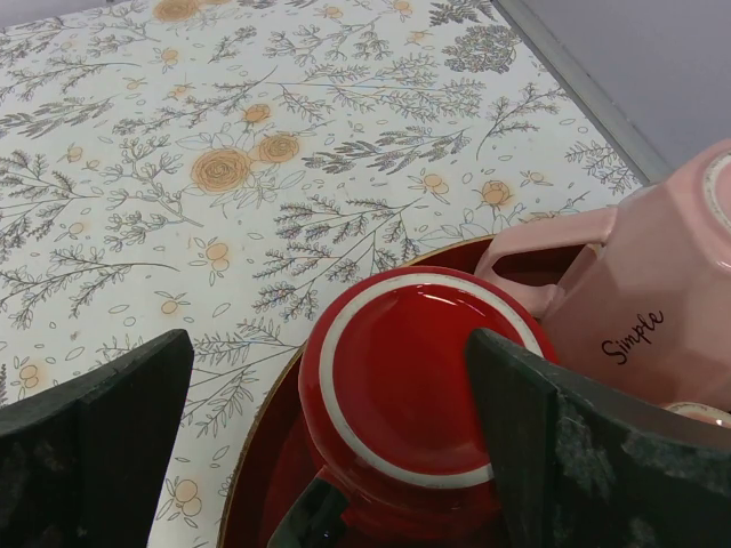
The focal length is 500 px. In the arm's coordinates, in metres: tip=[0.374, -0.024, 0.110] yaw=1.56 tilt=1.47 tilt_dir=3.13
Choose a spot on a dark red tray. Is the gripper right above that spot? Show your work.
Dark red tray: pixel (270, 481)
Going straight down, the gripper lands at: (330, 356)
Error right in the picture ≈ -0.034 m
Error up in the picture ≈ -0.021 m
Picture right, in the arm's axes = (cos(yaw), sin(yaw)) = (cos(1.56), sin(1.56)) = (0.011, 1.000)
Picture up, in the arm's axes = (-sin(yaw), cos(yaw)) = (-1.000, 0.011)
Move = error right × picture right + error up × picture up = -0.034 × (0.011, 1.000) + (-0.021) × (-1.000, 0.011) = (0.021, -0.034) m
New position = tip + move = (0.374, -0.024) + (0.021, -0.034) = (0.395, -0.058) m
Length of the move = √(0.021² + (-0.034)²) = 0.040 m
Lined up (within 0.02 m)? 0.040 ≥ 0.02, so no
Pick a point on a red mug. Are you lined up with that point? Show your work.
Red mug: pixel (418, 365)
Going straight down, the gripper lands at: (330, 356)
Error right in the picture ≈ 0.028 m
Error up in the picture ≈ -0.002 m
Picture right, in the arm's axes = (cos(yaw), sin(yaw)) = (cos(1.56), sin(1.56)) = (0.011, 1.000)
Picture up, in the arm's axes = (-sin(yaw), cos(yaw)) = (-1.000, 0.011)
Move = error right × picture right + error up × picture up = 0.028 × (0.011, 1.000) + (-0.002) × (-1.000, 0.011) = (0.002, 0.028) m
New position = tip + move = (0.374, -0.024) + (0.002, 0.028) = (0.376, 0.004) m
Length of the move = √(0.002² + 0.028²) = 0.028 m
Lined up (within 0.02 m)? 0.028 ≥ 0.02, so no
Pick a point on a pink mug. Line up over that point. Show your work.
Pink mug: pixel (688, 287)
Going straight down, the gripper lands at: (330, 356)
Error right in the picture ≈ 0.109 m
Error up in the picture ≈ 0.012 m
Picture right, in the arm's axes = (cos(yaw), sin(yaw)) = (cos(1.56), sin(1.56)) = (0.011, 1.000)
Picture up, in the arm's axes = (-sin(yaw), cos(yaw)) = (-1.000, 0.011)
Move = error right × picture right + error up × picture up = 0.109 × (0.011, 1.000) + 0.012 × (-1.000, 0.011) = (-0.011, 0.109) m
New position = tip + move = (0.374, -0.024) + (-0.011, 0.109) = (0.363, 0.085) m
Length of the move = √((-0.011)² + 0.109²) = 0.110 m
Lined up before moving (within 0.02 m)? 0.110 ≥ 0.02, so no
